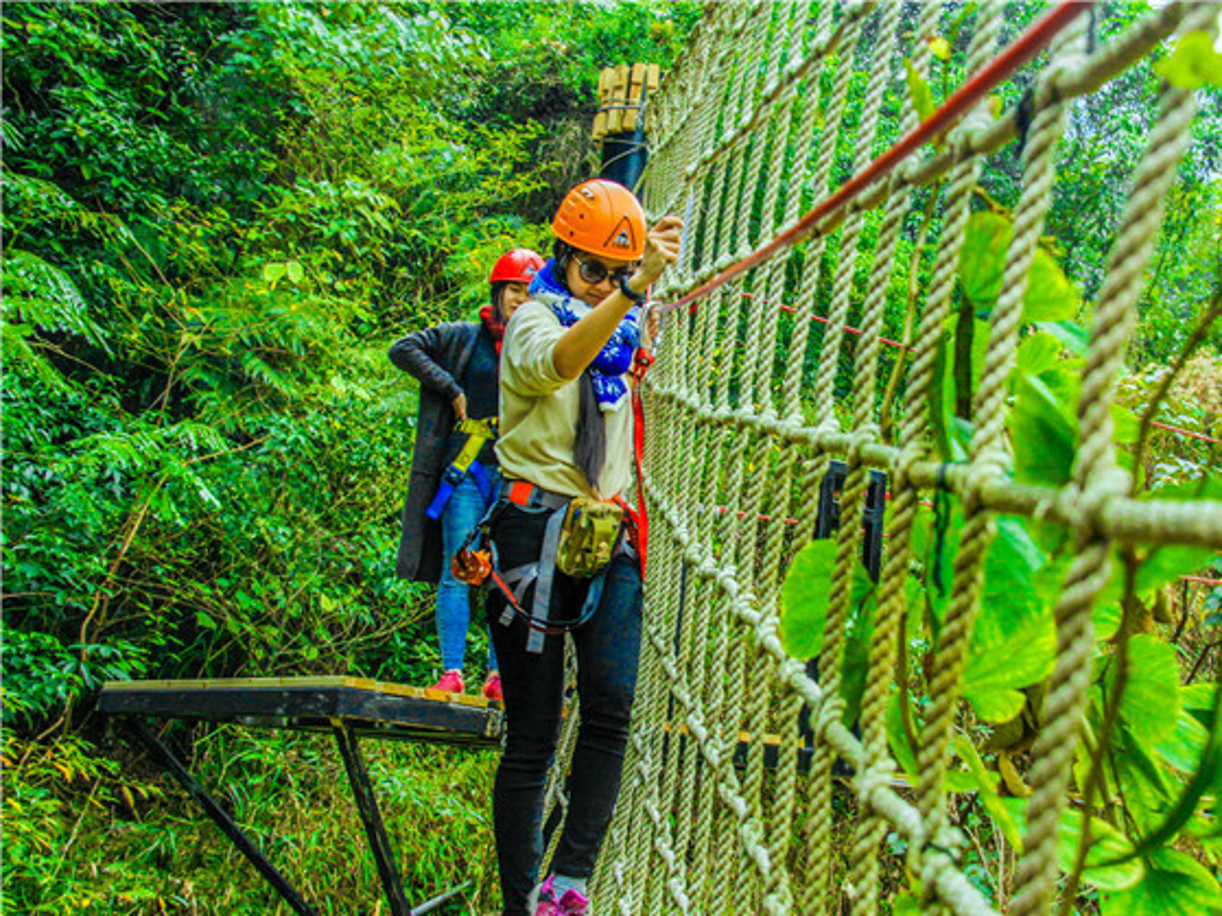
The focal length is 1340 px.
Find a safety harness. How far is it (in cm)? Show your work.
Position in the image: (562, 541)
Edge pixels: (497, 619), (654, 357)
Size in the image = sqrt((654 - 497)^2 + (619 - 357)^2) = 305 px
Physical size ≈ 69.5 cm
Distance = focal length * physical size / size in the image = 1340 * 69.5 / 305 = 305.3 cm
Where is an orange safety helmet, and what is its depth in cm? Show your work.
Position in the image: (602, 221)
Edge pixels: (562, 204), (645, 241)
Size in the image = sqrt((645 - 562)^2 + (241 - 204)^2) = 91 px
Physical size ≈ 22.4 cm
Distance = focal length * physical size / size in the image = 1340 * 22.4 / 91 = 329.8 cm
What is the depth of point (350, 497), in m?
6.380
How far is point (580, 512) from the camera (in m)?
3.049
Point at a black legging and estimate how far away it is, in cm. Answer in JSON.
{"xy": [543, 713], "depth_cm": 312.2}
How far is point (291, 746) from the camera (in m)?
6.010
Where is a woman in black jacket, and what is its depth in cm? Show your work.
Position in the image: (438, 447)
Edge pixels: (433, 687), (503, 254)
Size in the image = sqrt((503 - 433)^2 + (687 - 254)^2) = 439 px
Physical size ≈ 156.0 cm
Distance = focal length * physical size / size in the image = 1340 * 156.0 / 439 = 476.2 cm
